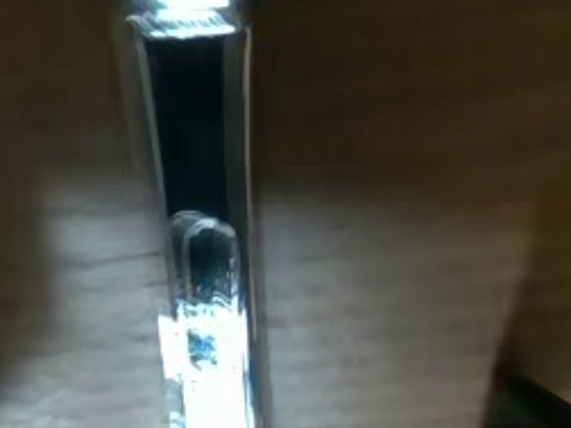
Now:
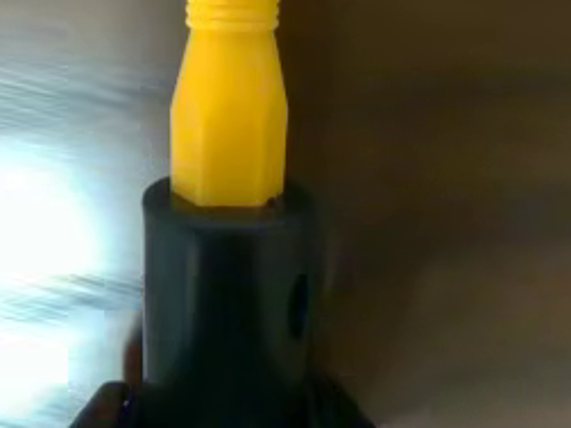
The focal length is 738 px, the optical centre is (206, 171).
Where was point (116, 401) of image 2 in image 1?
on the gripper
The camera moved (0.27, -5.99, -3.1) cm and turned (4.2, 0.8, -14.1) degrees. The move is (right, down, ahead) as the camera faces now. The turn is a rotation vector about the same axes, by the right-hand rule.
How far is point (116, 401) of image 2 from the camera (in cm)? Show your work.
Same point in image 1: it moves with the camera, so can't triangulate
Depth by eye: about 8.5 cm
